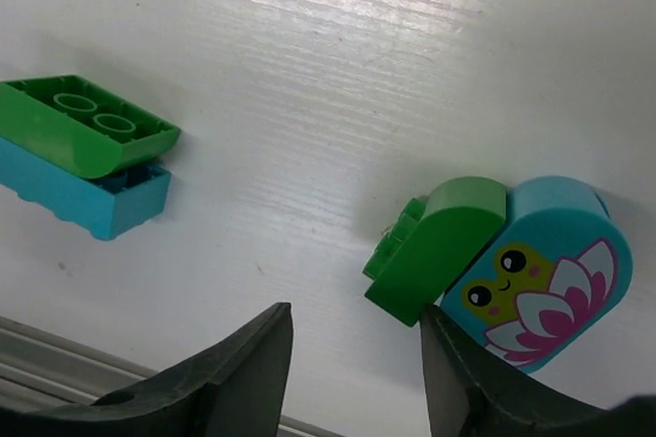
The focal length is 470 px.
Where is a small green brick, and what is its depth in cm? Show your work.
Location: (441, 245)
Endpoints: (376, 304), (488, 178)
Apparent span = sqrt((488 - 376)^2 + (304 - 178)^2) = 169 px
True span ≈ 5.4 cm
Distance = focal length * true span / apparent span = 470 * 5.4 / 169 = 15.0 cm
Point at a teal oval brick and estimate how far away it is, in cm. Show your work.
Location: (537, 283)
Endpoints: (494, 240), (607, 312)
Apparent span = sqrt((607 - 494)^2 + (312 - 240)^2) = 134 px
True span ≈ 3.8 cm
Distance = focal length * true span / apparent span = 470 * 3.8 / 134 = 13.3 cm
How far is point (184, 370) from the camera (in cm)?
9.2
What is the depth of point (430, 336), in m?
0.120
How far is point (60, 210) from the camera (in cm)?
16.7
